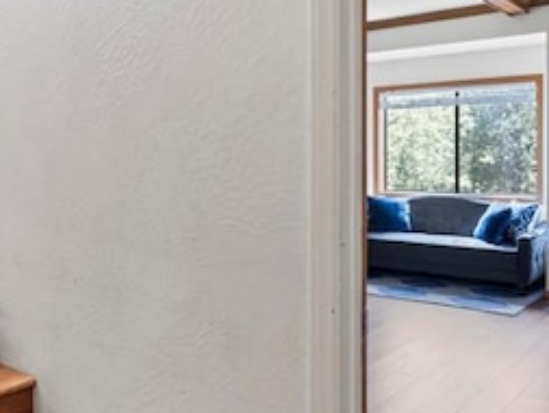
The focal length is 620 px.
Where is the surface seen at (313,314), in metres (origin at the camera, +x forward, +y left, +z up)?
(1.29, -0.08, -0.22)

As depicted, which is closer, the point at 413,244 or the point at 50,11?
the point at 50,11

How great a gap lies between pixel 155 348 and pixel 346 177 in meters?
0.72

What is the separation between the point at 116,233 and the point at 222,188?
41 cm

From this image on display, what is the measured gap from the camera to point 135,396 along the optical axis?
1.68 m

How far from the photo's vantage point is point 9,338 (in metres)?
2.00

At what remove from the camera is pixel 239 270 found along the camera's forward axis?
1.43 metres

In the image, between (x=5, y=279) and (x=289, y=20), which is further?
(x=5, y=279)

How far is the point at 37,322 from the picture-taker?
6.26 feet

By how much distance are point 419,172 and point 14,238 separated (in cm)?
606

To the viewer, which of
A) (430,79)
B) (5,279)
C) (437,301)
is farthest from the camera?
(430,79)

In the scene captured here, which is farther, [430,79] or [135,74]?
[430,79]

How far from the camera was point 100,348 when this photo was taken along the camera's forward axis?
1.75m

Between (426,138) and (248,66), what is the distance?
20.6ft

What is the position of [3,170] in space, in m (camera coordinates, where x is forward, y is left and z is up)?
(1.98, 0.89, 0.12)

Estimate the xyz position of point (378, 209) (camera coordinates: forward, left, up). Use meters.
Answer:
(6.80, -1.12, -0.01)

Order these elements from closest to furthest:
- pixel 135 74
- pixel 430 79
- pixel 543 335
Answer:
pixel 135 74 < pixel 543 335 < pixel 430 79

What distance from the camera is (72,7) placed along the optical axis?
1.72m

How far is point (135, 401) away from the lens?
1.68 m

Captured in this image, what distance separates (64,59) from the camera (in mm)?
1760

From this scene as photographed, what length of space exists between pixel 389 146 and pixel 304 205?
6.54m

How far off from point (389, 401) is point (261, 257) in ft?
6.80

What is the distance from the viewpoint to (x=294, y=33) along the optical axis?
1.27m
